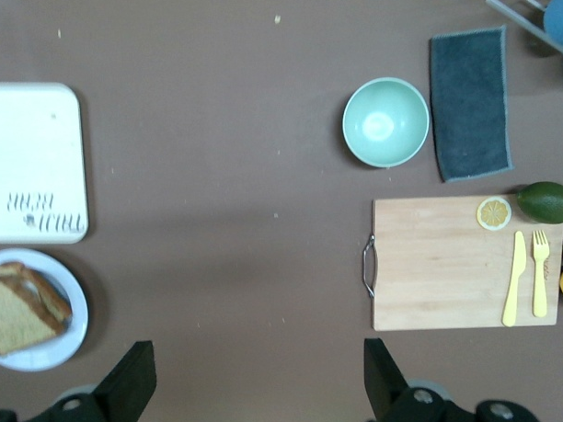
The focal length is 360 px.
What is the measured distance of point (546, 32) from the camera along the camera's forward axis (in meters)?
0.539

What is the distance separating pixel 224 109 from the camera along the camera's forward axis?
596mm

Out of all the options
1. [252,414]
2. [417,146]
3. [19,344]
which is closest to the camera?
[417,146]

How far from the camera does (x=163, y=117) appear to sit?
1.964 ft

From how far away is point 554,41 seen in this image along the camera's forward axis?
1.781 feet

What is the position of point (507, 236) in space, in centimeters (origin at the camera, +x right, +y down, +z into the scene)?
(39.3, 4.5, 61.1)

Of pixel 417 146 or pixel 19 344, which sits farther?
pixel 19 344

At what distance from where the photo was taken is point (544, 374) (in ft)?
2.130

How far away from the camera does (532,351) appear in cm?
64.3

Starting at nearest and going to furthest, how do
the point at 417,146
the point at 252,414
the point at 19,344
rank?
the point at 417,146 < the point at 19,344 < the point at 252,414

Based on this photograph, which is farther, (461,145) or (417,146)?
(461,145)

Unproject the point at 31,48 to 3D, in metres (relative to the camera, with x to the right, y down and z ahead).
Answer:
(-0.411, -0.268, 0.586)

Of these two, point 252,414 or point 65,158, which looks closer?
point 65,158

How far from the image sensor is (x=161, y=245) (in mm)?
628

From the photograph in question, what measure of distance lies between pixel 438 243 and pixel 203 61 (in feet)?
1.649

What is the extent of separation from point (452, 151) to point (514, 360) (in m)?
0.408

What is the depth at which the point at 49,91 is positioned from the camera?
23.23 inches

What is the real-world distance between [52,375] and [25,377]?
0.173ft

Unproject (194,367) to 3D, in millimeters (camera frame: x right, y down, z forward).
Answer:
(-162, 292, 659)

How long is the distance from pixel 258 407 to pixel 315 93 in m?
0.584

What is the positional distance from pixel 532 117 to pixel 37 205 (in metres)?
0.860

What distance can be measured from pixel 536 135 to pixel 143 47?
67.3 cm

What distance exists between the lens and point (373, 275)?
629 millimetres
